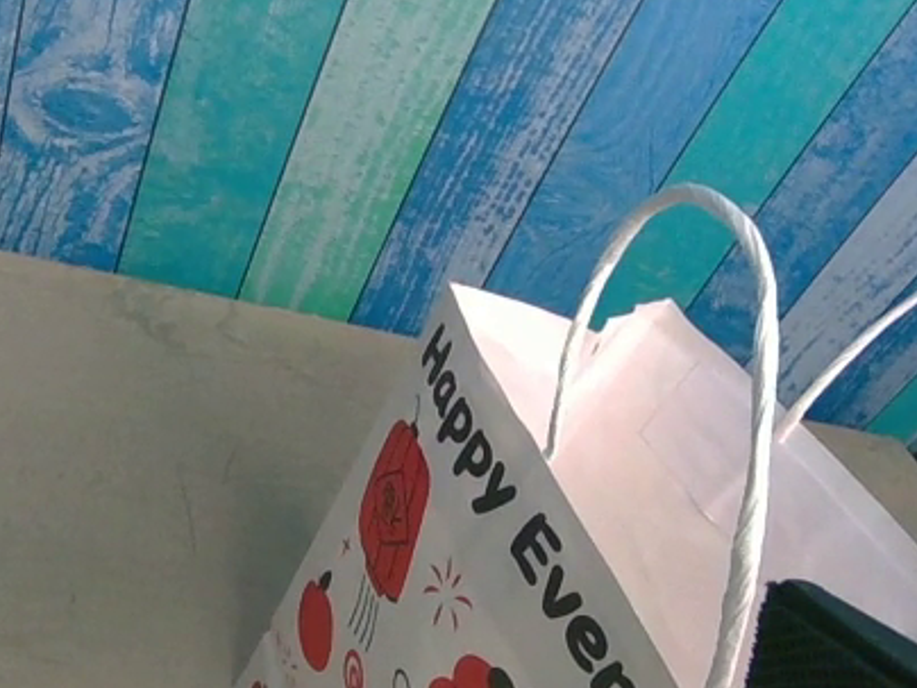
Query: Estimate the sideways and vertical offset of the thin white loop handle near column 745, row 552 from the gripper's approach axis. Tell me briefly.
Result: Move 6.9 centimeters to the right and 3.2 centimeters down.
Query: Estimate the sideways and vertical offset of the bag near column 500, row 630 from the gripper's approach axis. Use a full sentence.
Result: The gripper should go 4.2 centimeters to the right and 11.4 centimeters down.
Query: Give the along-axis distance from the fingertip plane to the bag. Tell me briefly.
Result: Approximately 11.1 centimeters.
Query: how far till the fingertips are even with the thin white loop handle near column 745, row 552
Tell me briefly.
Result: About 4.9 centimeters, forward only.
